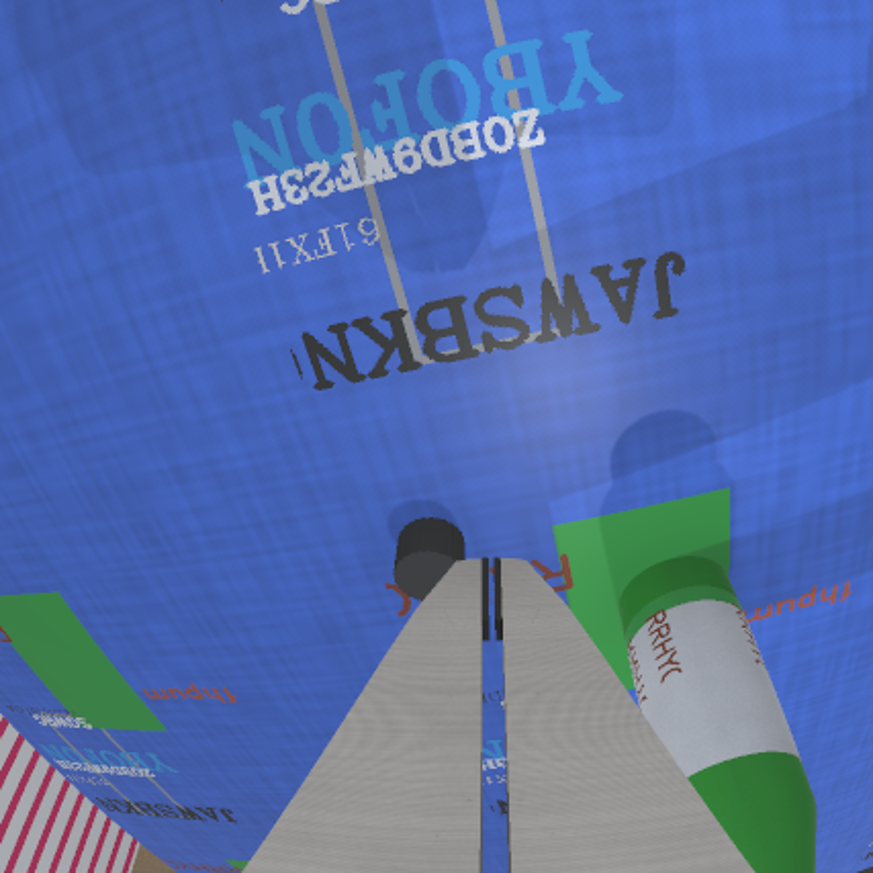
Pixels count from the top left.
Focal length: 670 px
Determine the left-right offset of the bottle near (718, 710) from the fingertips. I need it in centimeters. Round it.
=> 6 centimeters right
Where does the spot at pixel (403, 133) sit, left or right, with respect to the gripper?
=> Left
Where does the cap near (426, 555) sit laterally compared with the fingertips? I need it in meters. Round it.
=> 0.02 meters left
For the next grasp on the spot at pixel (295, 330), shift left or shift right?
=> Left
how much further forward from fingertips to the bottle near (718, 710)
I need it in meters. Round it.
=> 0.01 meters
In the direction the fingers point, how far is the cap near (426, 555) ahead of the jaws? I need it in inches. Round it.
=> 2 inches
